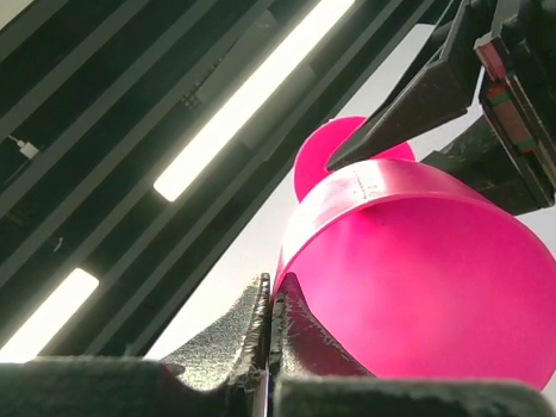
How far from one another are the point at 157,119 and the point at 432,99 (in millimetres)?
1664

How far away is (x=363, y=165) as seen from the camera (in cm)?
15.6

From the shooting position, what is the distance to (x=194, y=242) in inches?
80.51

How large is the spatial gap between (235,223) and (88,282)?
26.07 inches

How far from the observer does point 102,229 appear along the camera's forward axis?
172.5 centimetres

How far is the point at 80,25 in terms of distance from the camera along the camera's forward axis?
153.0cm

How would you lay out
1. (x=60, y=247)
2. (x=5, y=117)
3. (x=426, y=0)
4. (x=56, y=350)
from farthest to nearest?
(x=426, y=0), (x=56, y=350), (x=60, y=247), (x=5, y=117)

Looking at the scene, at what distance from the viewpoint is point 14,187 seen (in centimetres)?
151.7

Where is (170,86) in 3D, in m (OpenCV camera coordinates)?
(-0.404, -0.463, 1.775)

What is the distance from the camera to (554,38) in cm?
16.8

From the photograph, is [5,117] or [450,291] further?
[5,117]

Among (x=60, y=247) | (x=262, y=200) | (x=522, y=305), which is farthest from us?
(x=262, y=200)

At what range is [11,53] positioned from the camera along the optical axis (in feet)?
4.732

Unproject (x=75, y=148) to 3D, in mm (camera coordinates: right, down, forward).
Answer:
(-708, -211, 1654)

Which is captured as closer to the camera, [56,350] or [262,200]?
[56,350]

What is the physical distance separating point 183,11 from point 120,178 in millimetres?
664

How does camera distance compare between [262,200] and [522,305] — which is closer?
[522,305]

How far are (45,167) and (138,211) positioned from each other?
398mm

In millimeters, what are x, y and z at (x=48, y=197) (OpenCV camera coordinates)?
(-795, -39, 1639)

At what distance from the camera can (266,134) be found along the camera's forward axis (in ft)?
6.943

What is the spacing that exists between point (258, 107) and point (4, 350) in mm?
1325

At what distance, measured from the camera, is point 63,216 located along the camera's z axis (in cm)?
162.8

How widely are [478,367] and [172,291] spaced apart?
1.991 m
